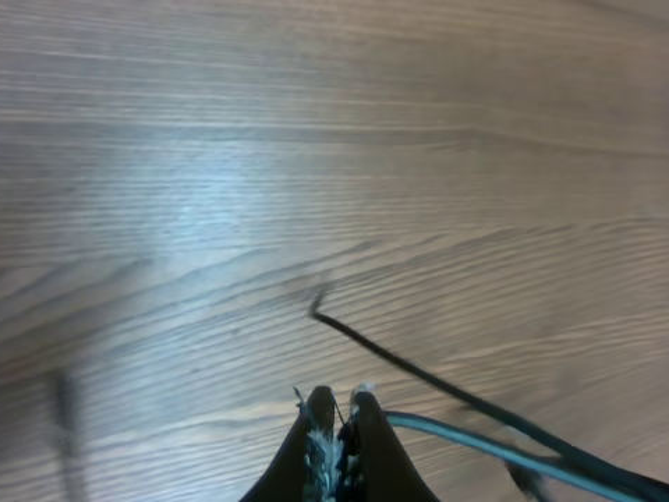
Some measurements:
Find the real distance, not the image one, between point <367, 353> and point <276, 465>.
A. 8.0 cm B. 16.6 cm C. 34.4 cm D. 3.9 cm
C
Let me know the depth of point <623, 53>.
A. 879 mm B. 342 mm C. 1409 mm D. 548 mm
D
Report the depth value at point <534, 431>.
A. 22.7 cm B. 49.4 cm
B
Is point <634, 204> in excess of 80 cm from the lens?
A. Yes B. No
B
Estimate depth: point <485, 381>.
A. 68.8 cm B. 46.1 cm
B
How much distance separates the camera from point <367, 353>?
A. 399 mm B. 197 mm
A
